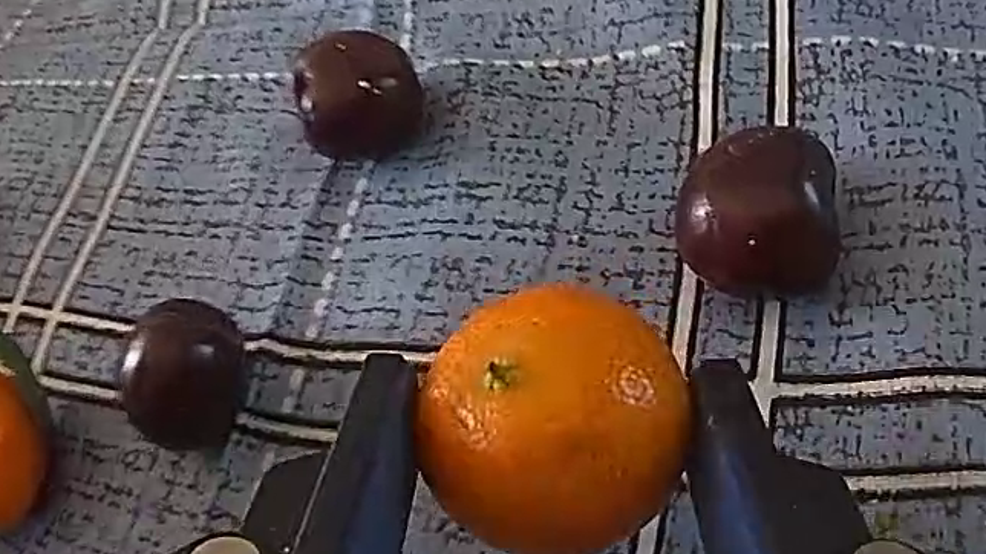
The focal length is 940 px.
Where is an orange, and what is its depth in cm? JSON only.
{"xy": [555, 418], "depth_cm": 9.8}
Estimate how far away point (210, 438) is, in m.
0.153
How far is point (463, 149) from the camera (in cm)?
18.7
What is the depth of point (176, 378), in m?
0.148
